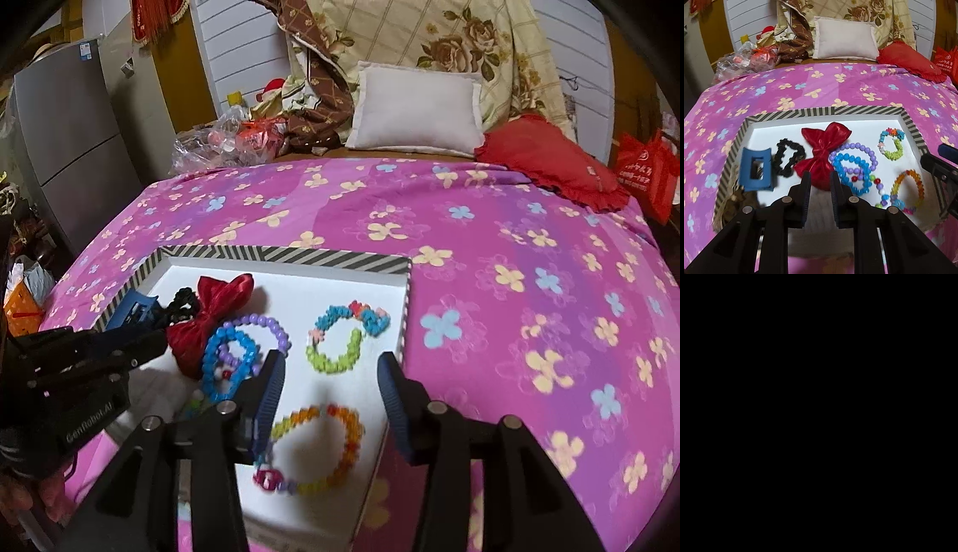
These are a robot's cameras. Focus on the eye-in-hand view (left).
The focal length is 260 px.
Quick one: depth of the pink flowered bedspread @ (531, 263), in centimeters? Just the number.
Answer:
22.9
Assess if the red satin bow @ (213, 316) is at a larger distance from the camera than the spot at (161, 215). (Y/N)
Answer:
N
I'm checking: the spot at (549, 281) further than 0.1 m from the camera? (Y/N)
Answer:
Y
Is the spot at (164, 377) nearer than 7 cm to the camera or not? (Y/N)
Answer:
N
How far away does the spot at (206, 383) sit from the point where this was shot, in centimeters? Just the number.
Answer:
18.2
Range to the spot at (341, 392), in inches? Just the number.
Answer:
6.9
